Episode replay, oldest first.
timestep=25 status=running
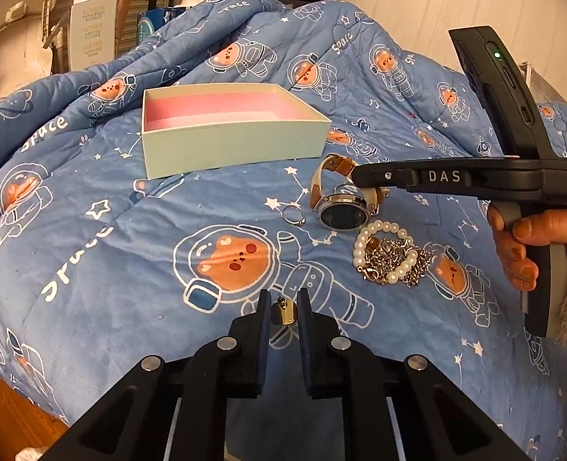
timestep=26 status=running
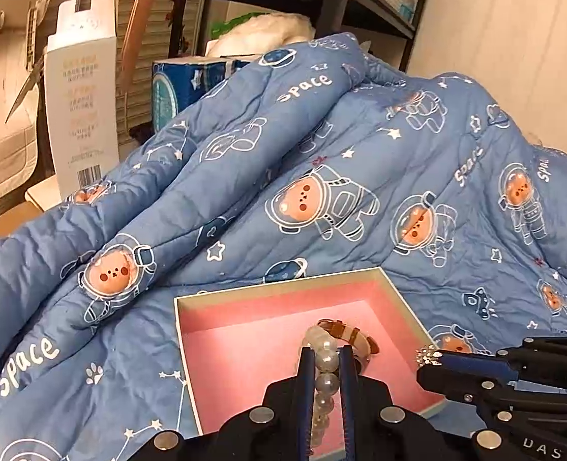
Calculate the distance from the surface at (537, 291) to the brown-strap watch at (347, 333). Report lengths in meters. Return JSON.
{"answer_m": 0.346}

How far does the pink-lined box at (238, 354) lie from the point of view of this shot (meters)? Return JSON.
{"answer_m": 0.253}

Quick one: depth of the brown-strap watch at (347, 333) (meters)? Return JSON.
{"answer_m": 0.275}

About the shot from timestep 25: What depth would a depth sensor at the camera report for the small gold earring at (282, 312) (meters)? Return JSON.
{"answer_m": 0.132}

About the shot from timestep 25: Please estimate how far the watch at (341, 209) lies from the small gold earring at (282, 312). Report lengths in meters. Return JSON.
{"answer_m": 0.088}

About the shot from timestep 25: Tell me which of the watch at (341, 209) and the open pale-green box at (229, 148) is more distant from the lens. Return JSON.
{"answer": "open pale-green box"}

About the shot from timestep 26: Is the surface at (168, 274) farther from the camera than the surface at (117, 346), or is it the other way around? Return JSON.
{"answer": "surface at (168, 274)"}

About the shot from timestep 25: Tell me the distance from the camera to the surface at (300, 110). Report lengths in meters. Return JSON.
{"answer_m": 0.301}

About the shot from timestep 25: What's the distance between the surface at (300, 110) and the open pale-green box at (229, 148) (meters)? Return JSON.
{"answer_m": 0.133}

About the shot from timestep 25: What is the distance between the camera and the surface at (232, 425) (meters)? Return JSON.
{"answer_m": 0.088}

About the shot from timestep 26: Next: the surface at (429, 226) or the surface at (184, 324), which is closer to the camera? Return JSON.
{"answer": "surface at (184, 324)"}

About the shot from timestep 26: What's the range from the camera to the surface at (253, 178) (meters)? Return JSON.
{"answer_m": 0.317}

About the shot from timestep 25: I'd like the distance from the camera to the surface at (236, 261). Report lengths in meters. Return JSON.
{"answer_m": 0.159}

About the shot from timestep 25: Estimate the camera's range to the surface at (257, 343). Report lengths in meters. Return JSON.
{"answer_m": 0.074}

